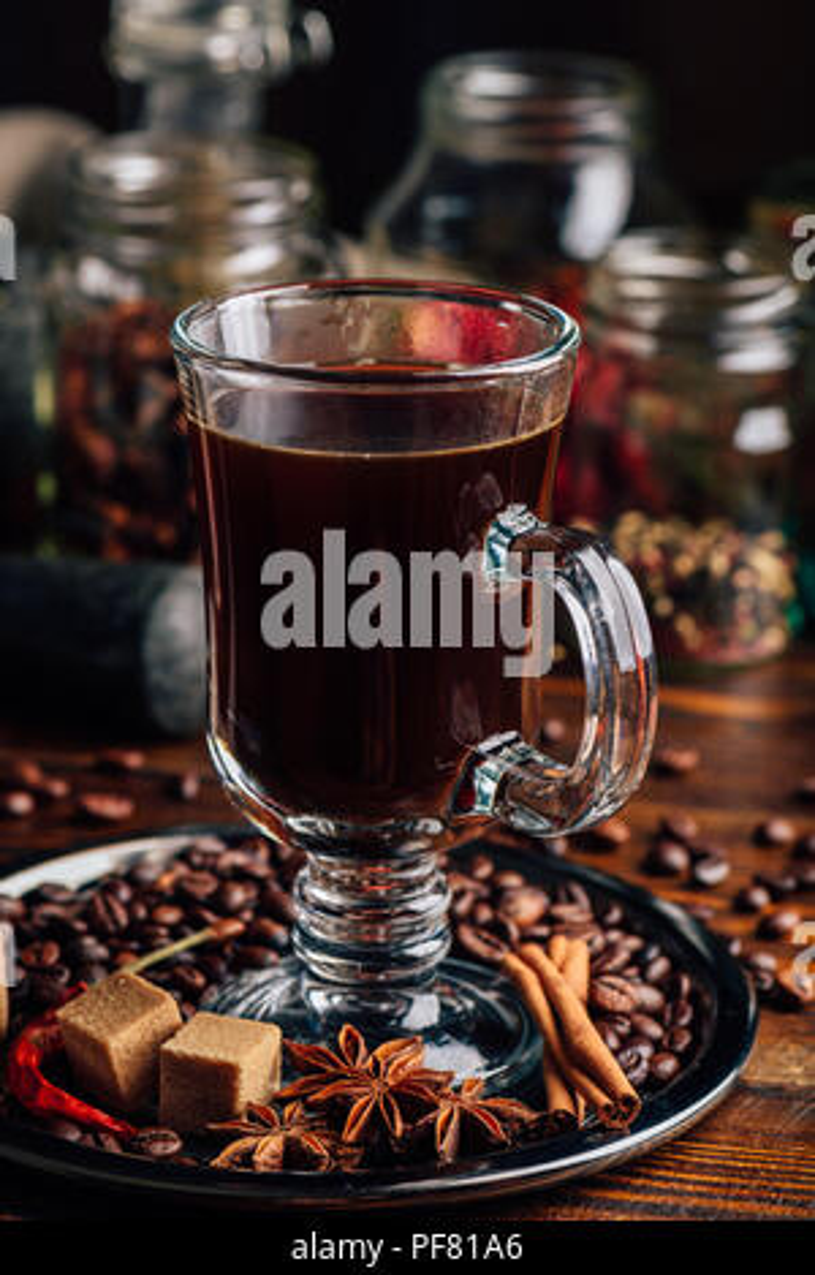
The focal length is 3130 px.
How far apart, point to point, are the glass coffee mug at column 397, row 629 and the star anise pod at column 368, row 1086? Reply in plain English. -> A straight line from the glass coffee mug at column 397, row 629 to the star anise pod at column 368, row 1086 would be 0.082 meters long.
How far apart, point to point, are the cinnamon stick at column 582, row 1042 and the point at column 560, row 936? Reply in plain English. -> A straight line from the cinnamon stick at column 582, row 1042 to the point at column 560, row 936 would be 0.051 meters long.
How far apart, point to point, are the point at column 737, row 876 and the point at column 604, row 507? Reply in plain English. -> A straight line from the point at column 737, row 876 to the point at column 604, row 507 would be 0.148 meters long.
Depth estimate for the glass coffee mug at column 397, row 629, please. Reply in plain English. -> The distance between the lens and the glass coffee mug at column 397, row 629 is 0.559 meters.
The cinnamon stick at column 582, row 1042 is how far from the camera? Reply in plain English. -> In camera coordinates, the cinnamon stick at column 582, row 1042 has a depth of 0.578 meters.
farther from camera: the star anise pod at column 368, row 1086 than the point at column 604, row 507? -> no
